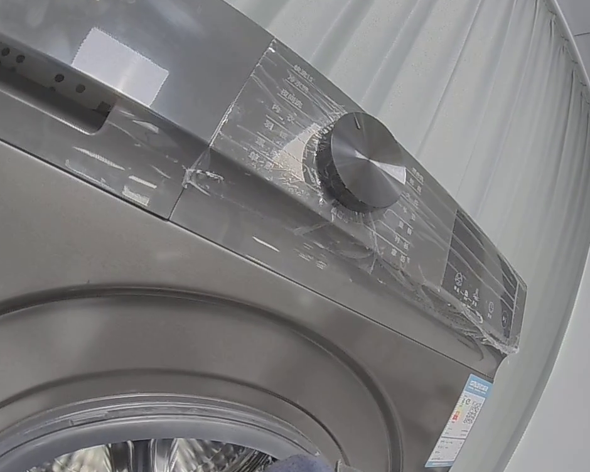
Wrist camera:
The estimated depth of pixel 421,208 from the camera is 23 cm.
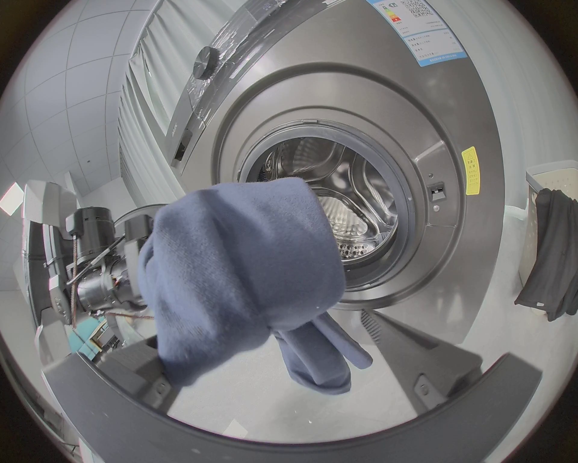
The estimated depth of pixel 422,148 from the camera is 13 cm.
